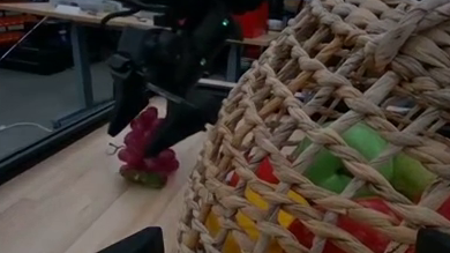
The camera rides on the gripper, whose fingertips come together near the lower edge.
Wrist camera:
### How far across, left or right, is the tan wicker basket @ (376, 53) from the jaws?
A: left 31 mm B: right 31 mm
B

### Find the gripper-frame vertical offset from the pointing axis to the tan wicker basket.
A: down 53 mm B: up 53 mm
B

### how far do I still have to push forward to be even with the tan wicker basket
A: 47 mm B: 32 mm C: 71 mm
A

